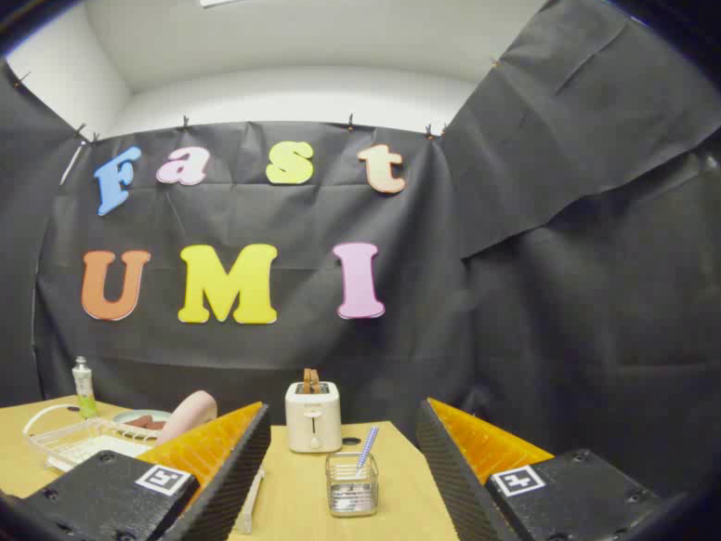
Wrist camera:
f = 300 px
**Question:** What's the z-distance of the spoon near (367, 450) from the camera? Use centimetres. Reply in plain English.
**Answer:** About 37 cm.

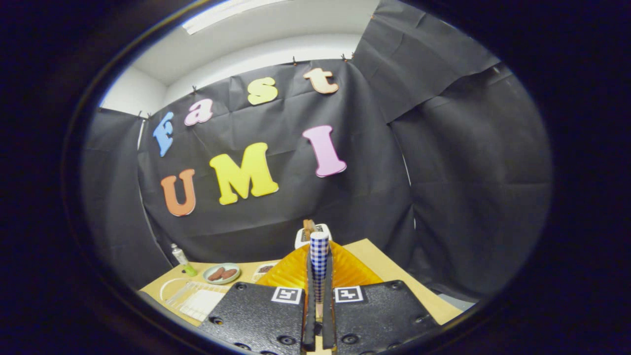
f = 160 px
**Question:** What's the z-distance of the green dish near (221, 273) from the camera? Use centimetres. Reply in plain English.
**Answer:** About 50 cm.

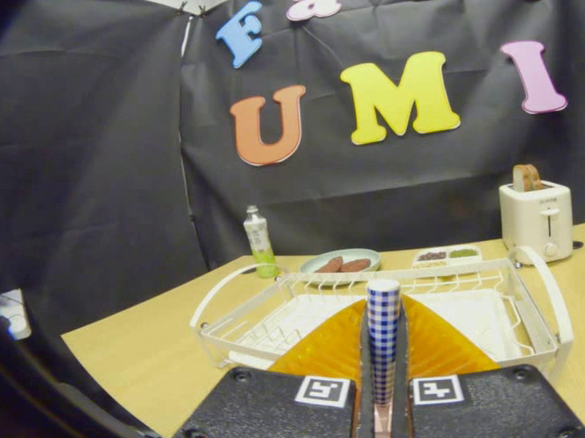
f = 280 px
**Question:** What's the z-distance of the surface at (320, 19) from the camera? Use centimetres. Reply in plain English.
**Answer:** About 80 cm.

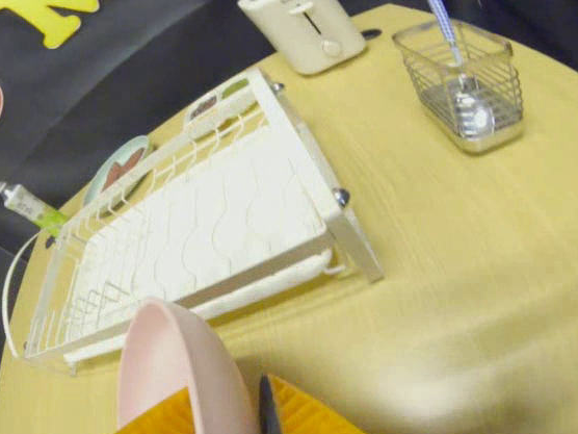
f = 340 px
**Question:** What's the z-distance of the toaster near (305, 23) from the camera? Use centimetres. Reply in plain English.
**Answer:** About 39 cm.

